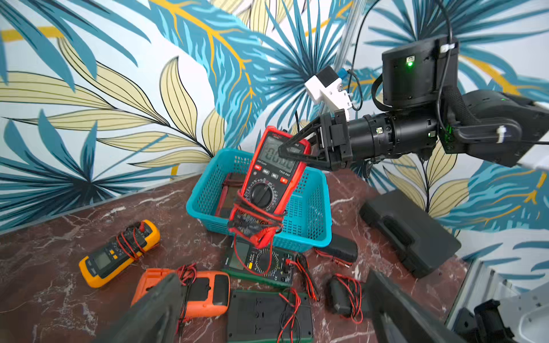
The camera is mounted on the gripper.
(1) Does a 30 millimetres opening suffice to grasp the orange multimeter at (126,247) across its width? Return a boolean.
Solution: false
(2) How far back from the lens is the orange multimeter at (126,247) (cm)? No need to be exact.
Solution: 42 centimetres
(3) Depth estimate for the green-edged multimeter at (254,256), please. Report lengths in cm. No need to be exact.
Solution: 47 centimetres
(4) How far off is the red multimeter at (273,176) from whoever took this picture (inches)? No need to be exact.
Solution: 12 inches
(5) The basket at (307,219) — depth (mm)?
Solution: 592 millimetres
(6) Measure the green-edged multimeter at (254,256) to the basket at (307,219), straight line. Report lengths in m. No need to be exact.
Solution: 0.20 metres
